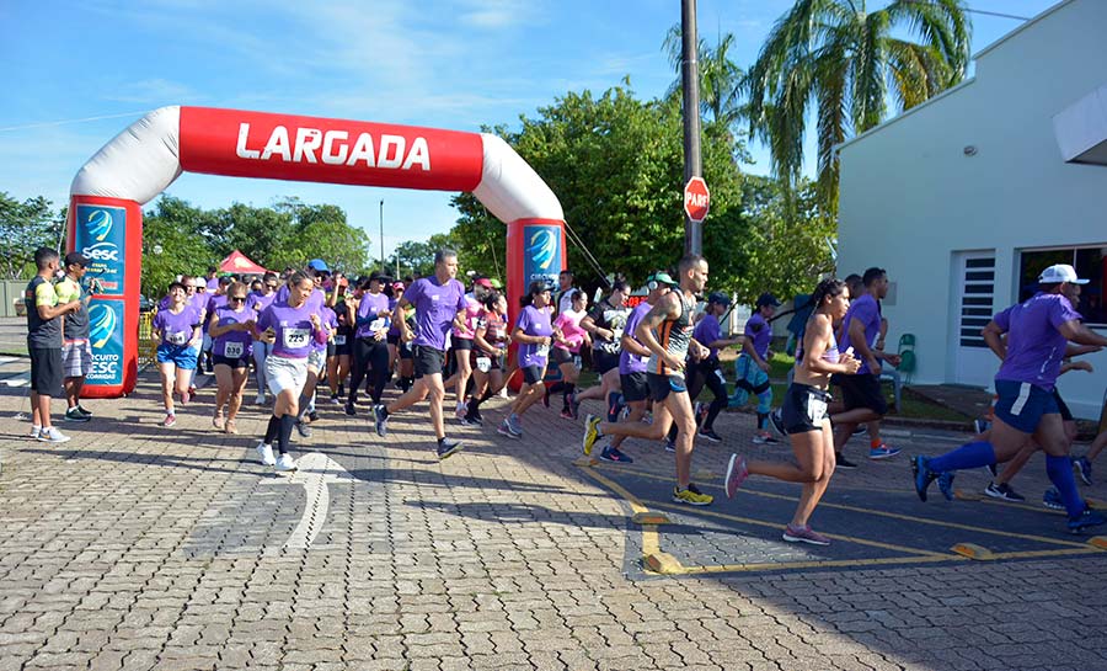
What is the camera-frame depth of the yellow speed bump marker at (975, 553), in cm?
520.9
